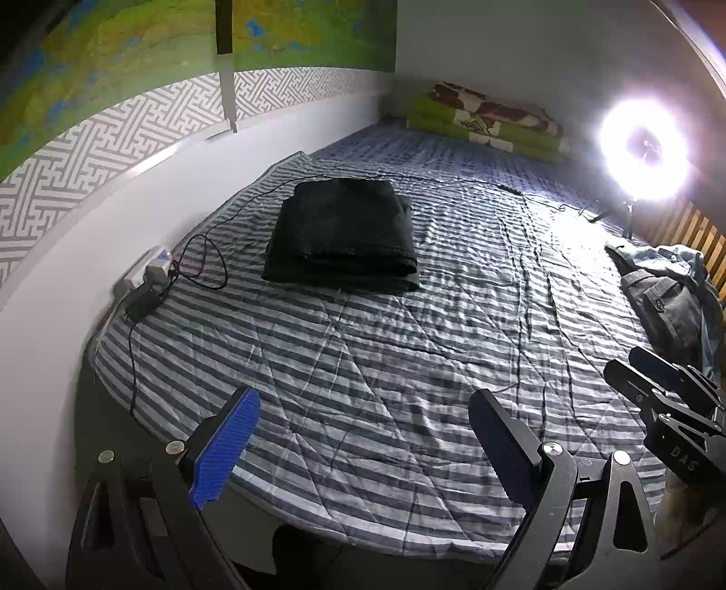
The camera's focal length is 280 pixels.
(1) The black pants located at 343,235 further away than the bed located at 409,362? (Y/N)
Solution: Y.
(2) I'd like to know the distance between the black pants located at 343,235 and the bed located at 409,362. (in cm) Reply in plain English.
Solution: About 22.2 cm.
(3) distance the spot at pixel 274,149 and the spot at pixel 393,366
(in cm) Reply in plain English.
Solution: About 81.5 cm apart.
